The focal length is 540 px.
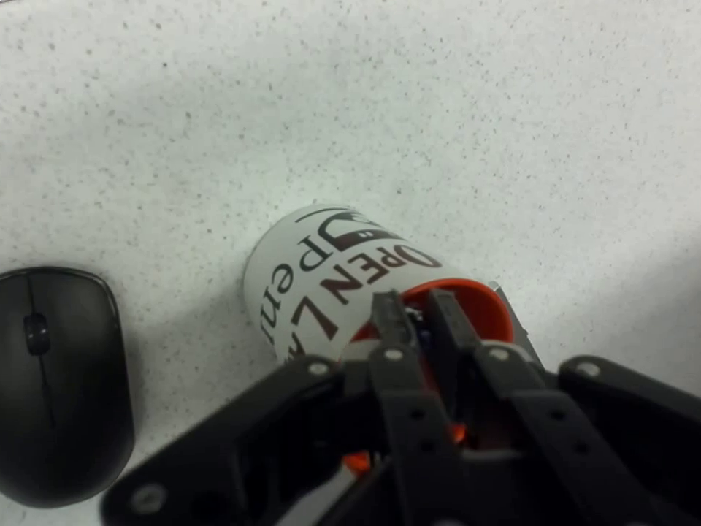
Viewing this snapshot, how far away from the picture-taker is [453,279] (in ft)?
0.625

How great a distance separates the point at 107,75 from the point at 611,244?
332mm

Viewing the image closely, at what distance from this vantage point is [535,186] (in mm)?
327

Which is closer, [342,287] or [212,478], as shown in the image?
[212,478]

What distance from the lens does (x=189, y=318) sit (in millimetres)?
253

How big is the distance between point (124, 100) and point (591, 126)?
26.4cm

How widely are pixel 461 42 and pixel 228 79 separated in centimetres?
11.9

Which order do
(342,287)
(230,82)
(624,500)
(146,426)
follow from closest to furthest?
(624,500)
(342,287)
(230,82)
(146,426)

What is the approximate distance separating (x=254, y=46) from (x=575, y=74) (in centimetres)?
18.8

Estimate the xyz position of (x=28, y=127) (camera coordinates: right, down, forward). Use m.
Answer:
(-0.121, -0.051, 0.194)

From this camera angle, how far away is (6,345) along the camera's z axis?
200 millimetres

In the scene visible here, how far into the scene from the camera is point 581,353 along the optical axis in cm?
41.3

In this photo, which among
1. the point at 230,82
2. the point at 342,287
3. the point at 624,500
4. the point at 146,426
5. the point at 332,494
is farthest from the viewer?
the point at 332,494

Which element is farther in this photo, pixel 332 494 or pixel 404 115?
pixel 332 494

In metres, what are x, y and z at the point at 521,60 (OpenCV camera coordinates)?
(0.089, -0.106, 0.288)

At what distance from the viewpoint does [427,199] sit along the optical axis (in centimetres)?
29.3

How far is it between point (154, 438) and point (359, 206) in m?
0.158

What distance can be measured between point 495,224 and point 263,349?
6.08 inches

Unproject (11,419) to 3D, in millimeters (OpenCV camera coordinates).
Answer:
(-135, 63, 205)

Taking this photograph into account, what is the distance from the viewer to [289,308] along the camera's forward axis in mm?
213

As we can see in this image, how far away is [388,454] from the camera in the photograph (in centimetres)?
9.0

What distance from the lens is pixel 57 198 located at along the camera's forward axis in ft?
0.679
